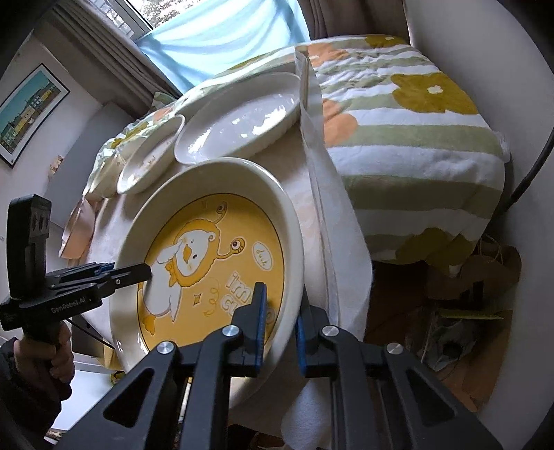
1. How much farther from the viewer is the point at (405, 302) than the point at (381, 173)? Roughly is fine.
12 inches.
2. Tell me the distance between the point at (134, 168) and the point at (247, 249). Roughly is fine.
14 inches.
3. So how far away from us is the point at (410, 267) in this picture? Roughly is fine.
28 inches.
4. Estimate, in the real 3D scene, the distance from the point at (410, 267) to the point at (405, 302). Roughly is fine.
6 inches.
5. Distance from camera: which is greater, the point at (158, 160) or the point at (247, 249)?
The point at (158, 160).
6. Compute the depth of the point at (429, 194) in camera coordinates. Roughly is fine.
15 inches.
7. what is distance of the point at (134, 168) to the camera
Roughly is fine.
14 inches.
